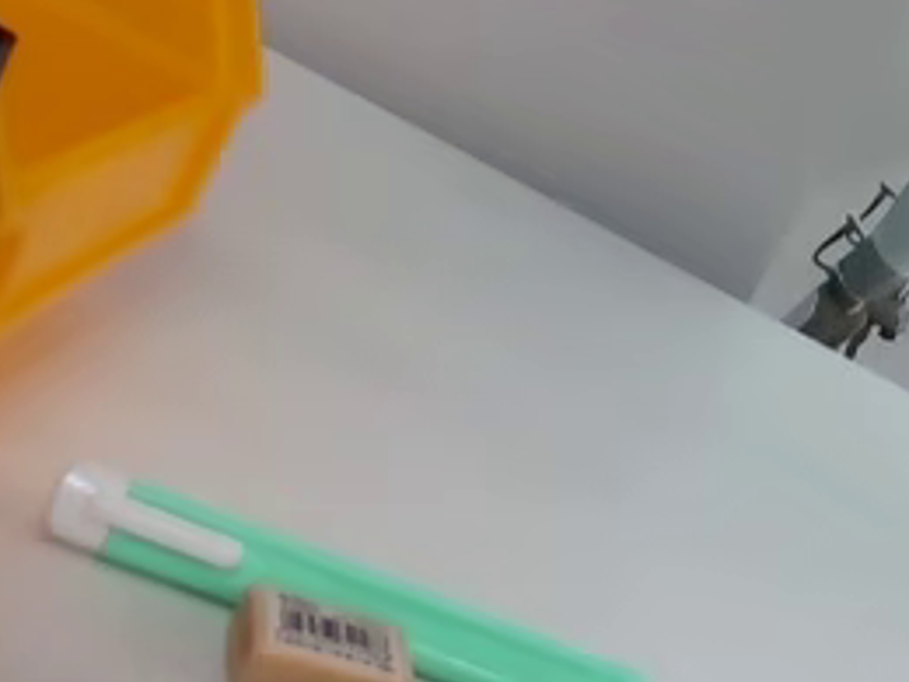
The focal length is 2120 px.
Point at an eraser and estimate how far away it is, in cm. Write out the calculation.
Position in the image: (316, 655)
Opposite edges: (233, 640), (409, 665)
Apparent span = √((409 − 233)² + (665 − 640)²) = 178 px
Physical span ≈ 3.4 cm
Depth = focal length × physical span / apparent span = 2120 × 3.4 / 178 = 40.5 cm
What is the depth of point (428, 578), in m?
0.469
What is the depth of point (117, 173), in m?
0.448
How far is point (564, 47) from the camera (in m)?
0.787
